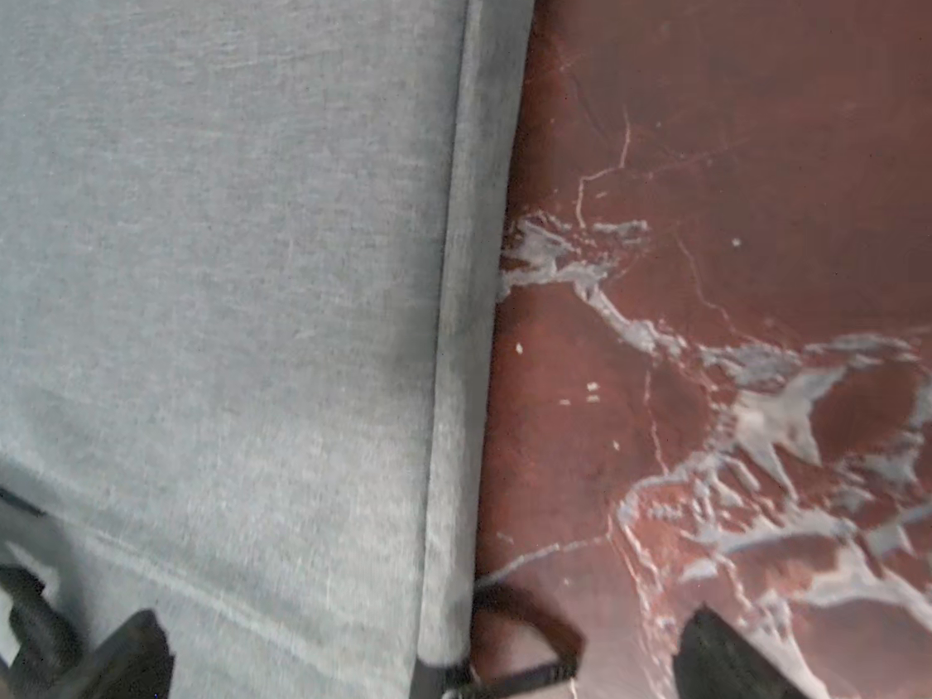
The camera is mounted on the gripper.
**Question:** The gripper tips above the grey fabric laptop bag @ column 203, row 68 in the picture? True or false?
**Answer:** false

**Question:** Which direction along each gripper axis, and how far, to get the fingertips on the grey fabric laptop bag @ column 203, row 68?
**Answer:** left: 2.7 inches, up: 3.0 inches, forward: 4.9 inches

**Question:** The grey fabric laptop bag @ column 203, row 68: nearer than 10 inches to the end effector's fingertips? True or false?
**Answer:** true

